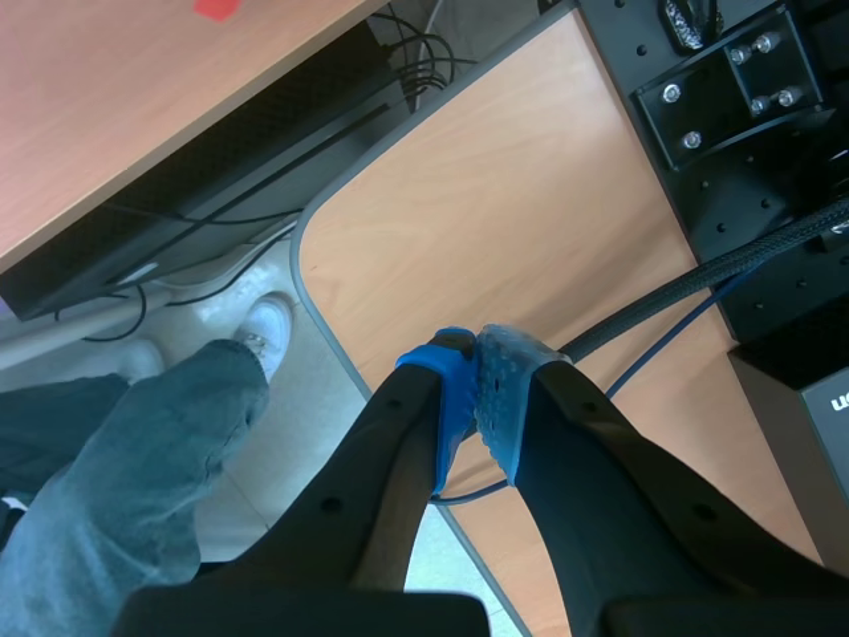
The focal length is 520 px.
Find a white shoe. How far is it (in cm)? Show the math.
Pixel: (263, 332)
Endpoints: (254, 353), (287, 302)
Size in pixels = √((287 - 254)² + (353 - 302)²) = 61 px
Physical size ≈ 12.7 cm
Distance = focal length × physical size / size in pixels = 520 × 12.7 / 61 = 108.3 cm
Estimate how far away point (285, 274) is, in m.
1.114
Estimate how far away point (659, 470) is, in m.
0.074
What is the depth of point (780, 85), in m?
0.283
